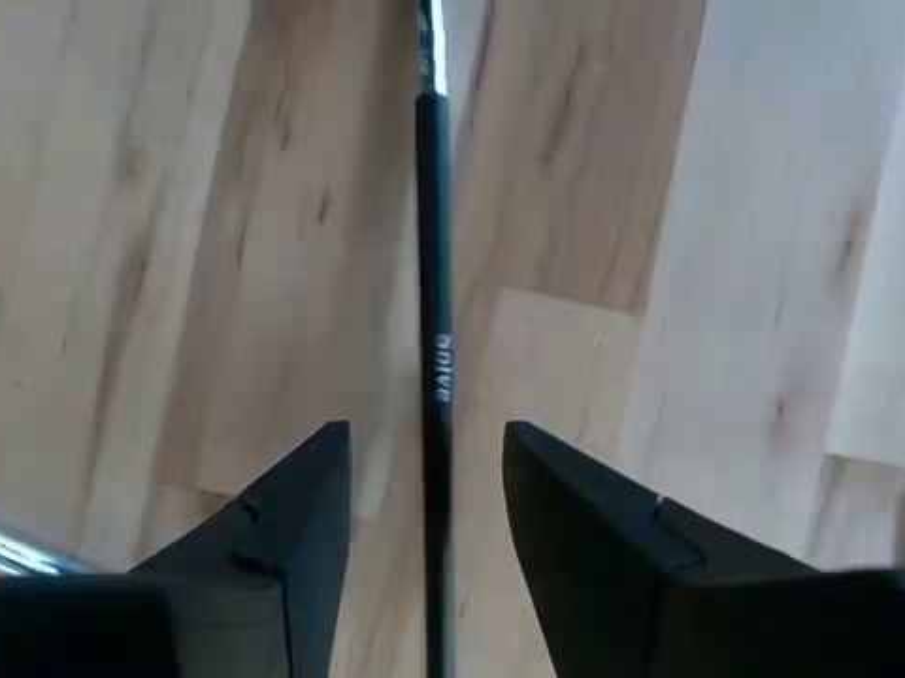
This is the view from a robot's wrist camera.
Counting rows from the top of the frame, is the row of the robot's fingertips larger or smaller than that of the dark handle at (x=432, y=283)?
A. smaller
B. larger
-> B.
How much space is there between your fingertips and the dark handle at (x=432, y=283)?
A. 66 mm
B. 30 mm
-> B.
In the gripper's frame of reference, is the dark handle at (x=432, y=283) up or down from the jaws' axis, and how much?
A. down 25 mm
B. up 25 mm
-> B.
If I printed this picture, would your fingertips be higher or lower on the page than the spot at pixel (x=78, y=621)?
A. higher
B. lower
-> A.
